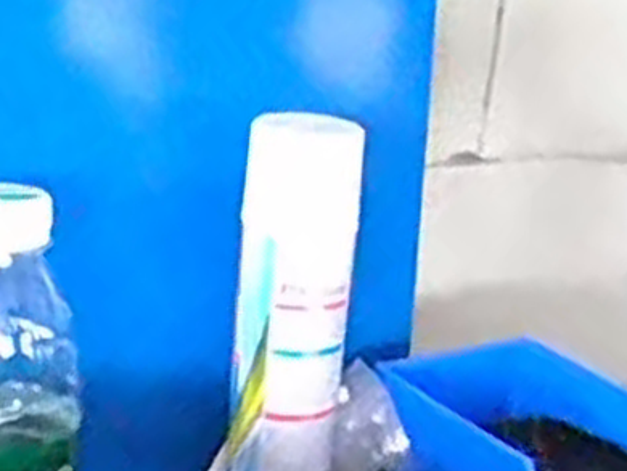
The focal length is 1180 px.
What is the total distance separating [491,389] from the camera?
0.619 meters

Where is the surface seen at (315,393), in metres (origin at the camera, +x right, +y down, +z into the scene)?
(0.001, 0.073, 0.544)

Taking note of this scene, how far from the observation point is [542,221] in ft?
2.899

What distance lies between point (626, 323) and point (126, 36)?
17.99 inches

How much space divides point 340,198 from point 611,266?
452 millimetres

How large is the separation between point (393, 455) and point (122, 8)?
1.569ft

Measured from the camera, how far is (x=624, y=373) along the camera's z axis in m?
0.962

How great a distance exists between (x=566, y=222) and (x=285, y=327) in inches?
16.26

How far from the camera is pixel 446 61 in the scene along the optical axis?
0.801 meters

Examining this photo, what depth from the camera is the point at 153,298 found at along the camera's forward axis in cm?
94.9

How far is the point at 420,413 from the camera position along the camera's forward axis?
56.0cm

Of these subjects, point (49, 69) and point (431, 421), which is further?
point (49, 69)

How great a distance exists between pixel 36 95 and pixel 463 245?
350 mm

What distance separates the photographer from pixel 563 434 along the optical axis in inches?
23.69

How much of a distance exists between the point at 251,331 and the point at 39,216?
0.123 metres

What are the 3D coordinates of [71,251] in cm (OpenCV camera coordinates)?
(-19.4, 1.3, 94.5)

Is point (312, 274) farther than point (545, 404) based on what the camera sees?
No

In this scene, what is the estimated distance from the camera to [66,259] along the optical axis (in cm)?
95.7

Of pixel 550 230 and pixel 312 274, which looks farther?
pixel 550 230

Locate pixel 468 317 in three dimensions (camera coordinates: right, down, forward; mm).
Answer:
(123, 65, 941)

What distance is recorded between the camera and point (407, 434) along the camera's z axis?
56.4cm

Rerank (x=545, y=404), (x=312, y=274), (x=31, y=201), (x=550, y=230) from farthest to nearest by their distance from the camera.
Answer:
(x=550, y=230) → (x=545, y=404) → (x=312, y=274) → (x=31, y=201)

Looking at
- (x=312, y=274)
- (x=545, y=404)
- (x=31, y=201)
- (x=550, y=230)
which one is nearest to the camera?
(x=31, y=201)
